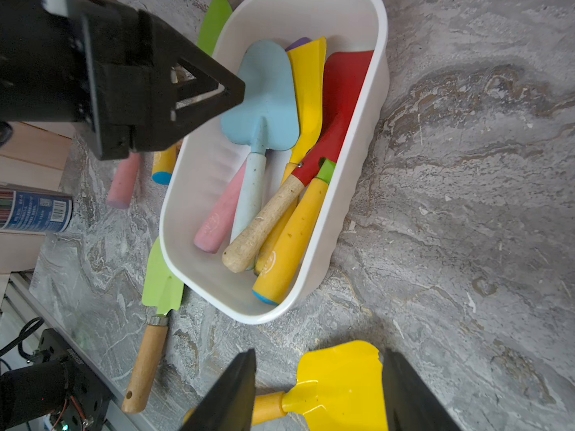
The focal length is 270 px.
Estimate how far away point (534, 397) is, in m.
0.168
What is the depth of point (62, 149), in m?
0.554
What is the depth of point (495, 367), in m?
0.179
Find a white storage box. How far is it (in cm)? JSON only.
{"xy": [337, 8], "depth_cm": 21.1}
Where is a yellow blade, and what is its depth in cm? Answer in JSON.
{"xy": [305, 57], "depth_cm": 23.5}
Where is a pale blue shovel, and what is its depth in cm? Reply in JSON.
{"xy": [260, 123], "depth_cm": 25.3}
